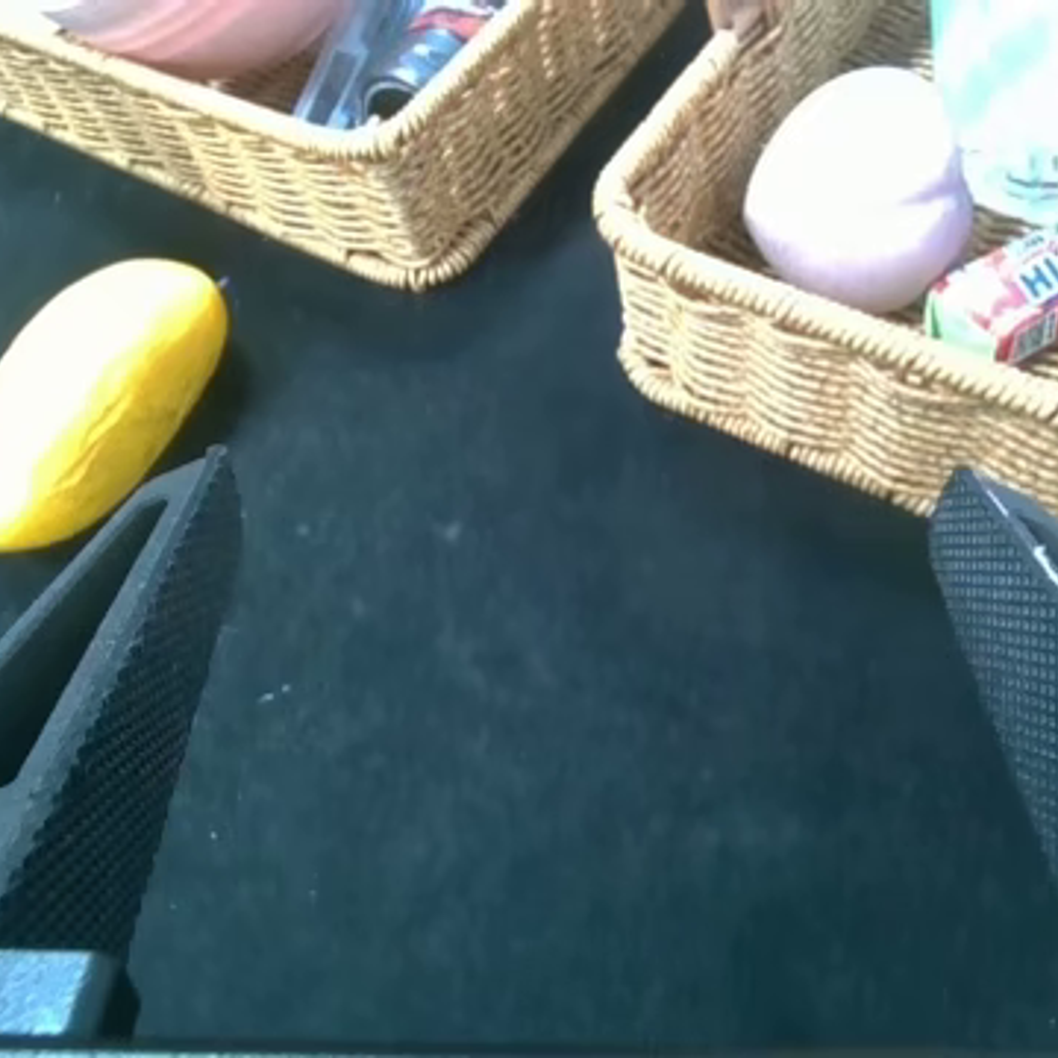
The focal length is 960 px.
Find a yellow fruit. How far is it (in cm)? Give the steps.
Location: (113, 357)
Endpoints: (4, 359), (153, 458)
Span in the image = sqrt((153 - 4)^2 + (458 - 359)^2) = 179 px
Actual span: about 5.7 cm
Distance from the camera = focal length * actual span / span in the image = 960 * 5.7 / 179 = 30.6 cm
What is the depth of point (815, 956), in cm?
22.0
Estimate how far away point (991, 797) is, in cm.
22.9
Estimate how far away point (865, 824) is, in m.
0.232
